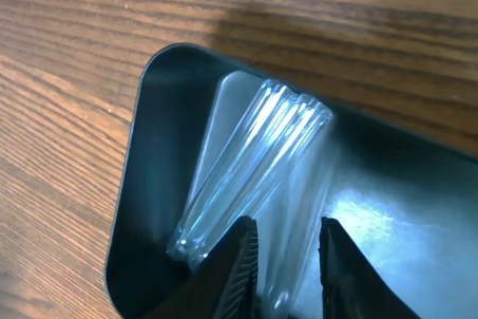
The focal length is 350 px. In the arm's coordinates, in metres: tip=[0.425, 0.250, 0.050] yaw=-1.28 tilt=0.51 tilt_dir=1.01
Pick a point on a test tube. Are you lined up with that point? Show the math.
Test tube: at (299, 204)
Spot straight below the gripper: (335, 185)
Error right in the image ≈ -0.017 m
Error up in the image ≈ -0.012 m
Image right, in the arm's axes = (cos(yaw), sin(yaw)) = (cos(-1.28), sin(-1.28)) = (0.287, -0.958)
Image up, in the arm's axes = (-sin(yaw), cos(yaw)) = (0.958, 0.287)
Move = error right · image right + error up · image up = -0.017 · (0.287, -0.958) + (-0.012) · (0.958, 0.287) = (-0.016, 0.013) m
Goal = tip + move = (0.425, 0.250) + (-0.016, 0.013) = (0.409, 0.263) m
Length of the move = √((-0.016)² + 0.013²) = 0.021 m
Lined up (within 0.02 m)? 0.021 ≥ 0.02, so no
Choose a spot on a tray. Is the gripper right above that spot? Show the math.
Tray: at (135, 204)
Spot straight below the gripper: (335, 185)
Error right in the image ≈ -0.085 m
Error up in the image ≈ -0.011 m
Image right, in the arm's axes = (cos(yaw), sin(yaw)) = (cos(-1.28), sin(-1.28)) = (0.287, -0.958)
Image up, in the arm's axes = (-sin(yaw), cos(yaw)) = (0.958, 0.287)
Move = error right · image right + error up · image up = -0.085 · (0.287, -0.958) + (-0.011) · (0.958, 0.287) = (-0.035, 0.078) m
Goal = tip + move = (0.425, 0.250) + (-0.035, 0.078) = (0.390, 0.328) m
Length of the move = √((-0.035)² + 0.078²) = 0.085 m
Lined up (within 0.02 m)? 0.085 ≥ 0.02, so no
